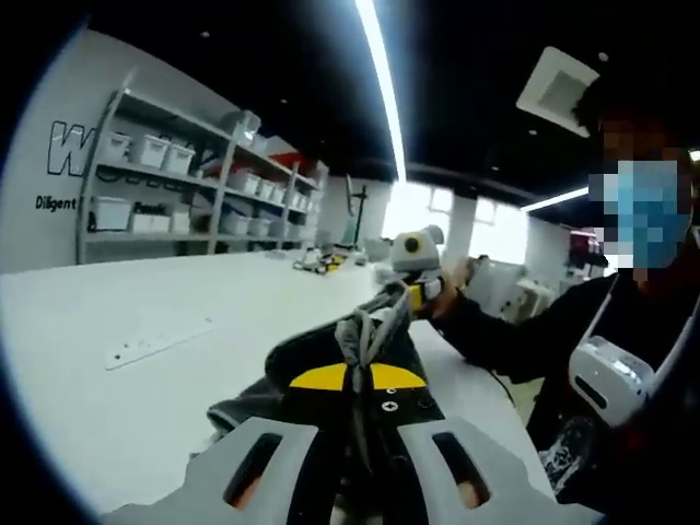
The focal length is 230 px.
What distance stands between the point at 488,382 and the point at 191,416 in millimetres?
481

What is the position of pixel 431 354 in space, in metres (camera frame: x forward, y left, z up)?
(0.461, -0.168, -0.203)

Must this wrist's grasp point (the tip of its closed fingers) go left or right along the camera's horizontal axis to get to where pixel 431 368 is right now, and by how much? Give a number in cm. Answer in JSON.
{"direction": "right", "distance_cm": 15.2}

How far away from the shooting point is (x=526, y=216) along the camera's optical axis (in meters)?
5.079

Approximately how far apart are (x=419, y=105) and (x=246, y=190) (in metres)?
2.594

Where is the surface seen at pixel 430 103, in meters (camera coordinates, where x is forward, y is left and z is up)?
(2.476, -1.017, 2.132)

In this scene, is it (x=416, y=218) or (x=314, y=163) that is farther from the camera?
(x=416, y=218)

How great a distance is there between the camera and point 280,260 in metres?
1.298

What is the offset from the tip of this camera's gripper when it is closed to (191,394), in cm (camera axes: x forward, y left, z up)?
(7.5, 19.8, -11.3)

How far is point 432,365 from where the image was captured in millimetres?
412

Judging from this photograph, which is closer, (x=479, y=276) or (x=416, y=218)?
(x=479, y=276)

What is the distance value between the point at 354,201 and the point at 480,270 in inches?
186.16

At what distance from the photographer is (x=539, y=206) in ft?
13.199

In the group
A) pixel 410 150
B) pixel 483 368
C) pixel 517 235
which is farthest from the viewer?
pixel 517 235

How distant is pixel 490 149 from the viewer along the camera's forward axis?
3.152 meters

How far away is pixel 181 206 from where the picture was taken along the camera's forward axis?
193.4 centimetres

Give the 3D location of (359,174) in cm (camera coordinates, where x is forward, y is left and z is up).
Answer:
(575.6, -11.8, 227.4)

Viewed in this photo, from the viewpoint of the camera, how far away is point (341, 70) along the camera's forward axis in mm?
2043

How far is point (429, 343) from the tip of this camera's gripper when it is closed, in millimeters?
463

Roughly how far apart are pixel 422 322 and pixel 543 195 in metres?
5.492

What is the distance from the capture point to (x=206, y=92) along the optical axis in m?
1.885

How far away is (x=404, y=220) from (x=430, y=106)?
340.6 centimetres

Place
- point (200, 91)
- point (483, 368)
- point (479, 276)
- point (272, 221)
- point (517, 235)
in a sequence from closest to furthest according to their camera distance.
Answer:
point (483, 368) → point (479, 276) → point (200, 91) → point (272, 221) → point (517, 235)

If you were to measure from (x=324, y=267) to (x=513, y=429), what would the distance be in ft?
3.344

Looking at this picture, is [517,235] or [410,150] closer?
[410,150]

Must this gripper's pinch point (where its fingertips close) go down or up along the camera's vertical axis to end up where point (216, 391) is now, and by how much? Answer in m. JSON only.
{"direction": "down", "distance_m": 0.114}

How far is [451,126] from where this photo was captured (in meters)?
2.906
